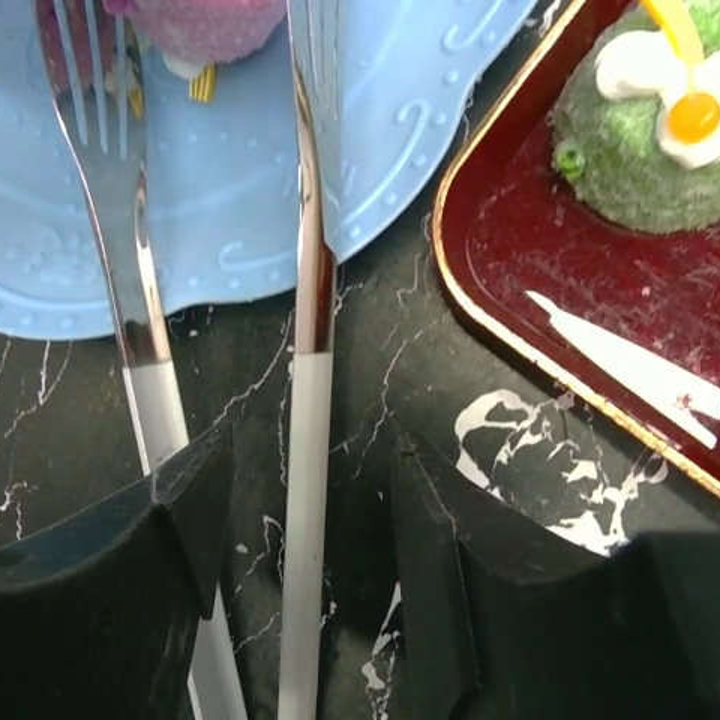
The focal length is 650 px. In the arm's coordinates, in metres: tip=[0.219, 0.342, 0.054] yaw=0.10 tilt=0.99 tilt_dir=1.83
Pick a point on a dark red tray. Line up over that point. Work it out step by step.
Dark red tray: at (699, 293)
Where the gripper would land: (330, 442)
Error right in the image ≈ 0.096 m
Error up in the image ≈ 0.039 m
Image right, in the arm's axes = (cos(yaw), sin(yaw)) = (cos(0.10), sin(0.10)) = (0.995, 0.100)
Image up, in the arm's axes = (-sin(yaw), cos(yaw)) = (-0.100, 0.995)
Move = error right × image right + error up × image up = 0.096 × (0.995, 0.100) + 0.039 × (-0.100, 0.995) = (0.092, 0.048) m
New position = tip + move = (0.219, 0.342) + (0.092, 0.048) = (0.311, 0.390) m
Length of the move = √(0.092² + 0.048²) = 0.104 m
Lined up before moving (within 0.02 m)? 0.104 ≥ 0.02, so no
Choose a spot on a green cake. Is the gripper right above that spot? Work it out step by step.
Green cake: at (660, 195)
Where the gripper would land: (330, 442)
Error right in the image ≈ 0.083 m
Error up in the image ≈ 0.059 m
Image right, in the arm's axes = (cos(yaw), sin(yaw)) = (cos(0.10), sin(0.10)) = (0.995, 0.100)
Image up, in the arm's axes = (-sin(yaw), cos(yaw)) = (-0.100, 0.995)
Move = error right × image right + error up × image up = 0.083 × (0.995, 0.100) + 0.059 × (-0.100, 0.995) = (0.077, 0.067) m
New position = tip + move = (0.219, 0.342) + (0.077, 0.067) = (0.296, 0.409) m
Length of the move = √(0.077² + 0.067²) = 0.102 m
Lined up (within 0.02 m)? 0.102 ≥ 0.02, so no
